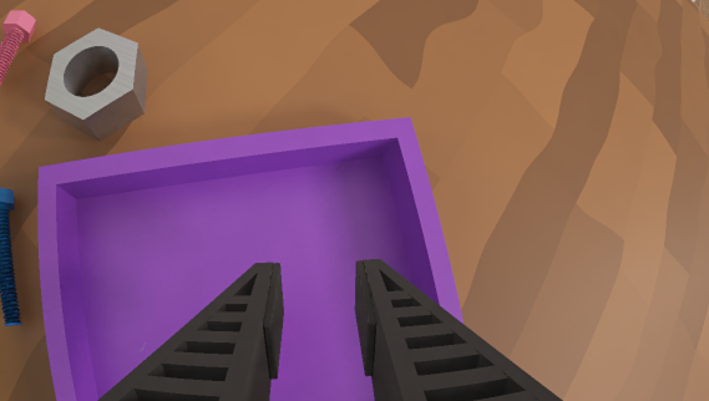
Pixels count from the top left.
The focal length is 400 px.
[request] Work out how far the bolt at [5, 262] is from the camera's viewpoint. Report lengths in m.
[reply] about 0.110 m
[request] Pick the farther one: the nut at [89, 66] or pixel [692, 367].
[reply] pixel [692, 367]
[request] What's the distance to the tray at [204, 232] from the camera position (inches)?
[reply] about 5.5 in
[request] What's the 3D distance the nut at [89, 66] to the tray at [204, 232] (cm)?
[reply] about 9.0 cm
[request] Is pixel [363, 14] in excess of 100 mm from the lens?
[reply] yep
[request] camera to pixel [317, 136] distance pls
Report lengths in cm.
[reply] about 14.0 cm
